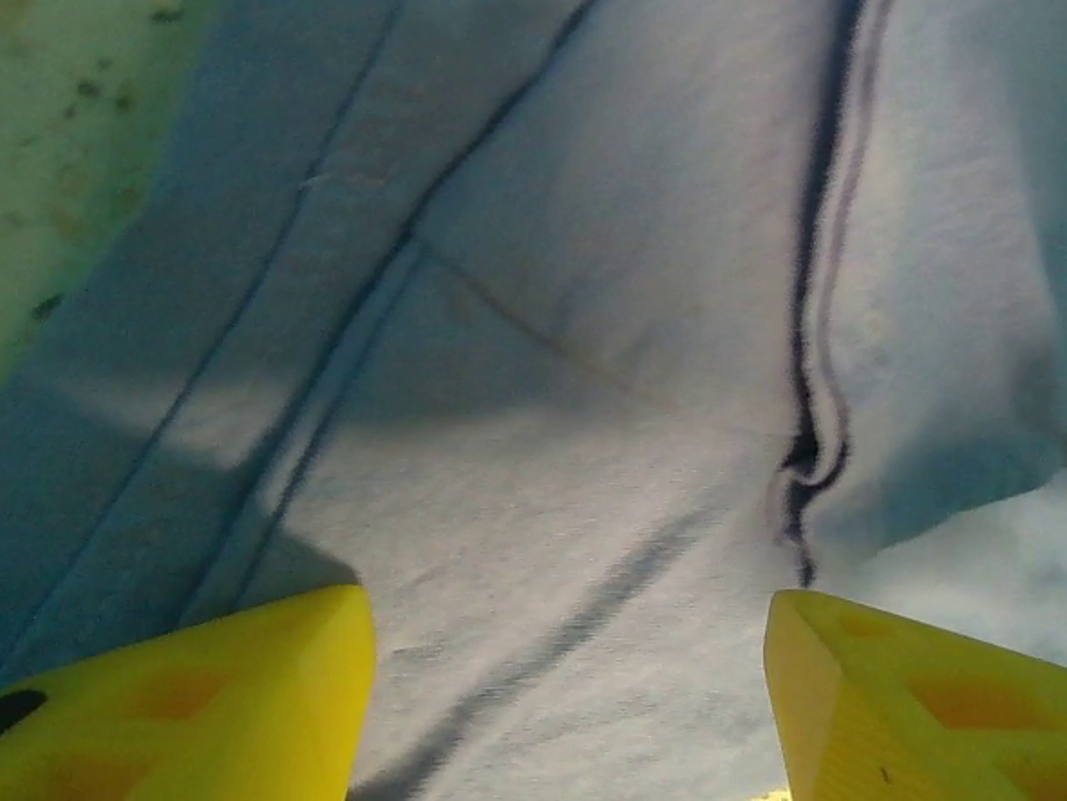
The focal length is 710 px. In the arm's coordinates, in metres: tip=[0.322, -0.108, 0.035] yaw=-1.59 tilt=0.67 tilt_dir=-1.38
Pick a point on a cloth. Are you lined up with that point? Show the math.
Cloth: pixel (577, 290)
Going straight down, the gripper lands at: (483, 550)
Gap right in the picture ≈ 0.018 m
Gap up in the picture ≈ 0.038 m
Picture right, in the arm's axes = (cos(yaw), sin(yaw)) = (cos(-1.59), sin(-1.59)) = (-0.019, -1.000)
Picture up, in the arm's axes = (-sin(yaw), cos(yaw)) = (1.000, -0.019)
Move = gap right × picture right + gap up × picture up = 0.018 × (-0.019, -1.000) + 0.038 × (1.000, -0.019) = (0.038, -0.019) m
Goal = tip + move = (0.322, -0.108) + (0.038, -0.019) = (0.360, -0.127) m
Length of the move = √(0.038² + (-0.019)²) = 0.042 m
Lined up (within 0.02 m)? 0.042 ≥ 0.02, so no
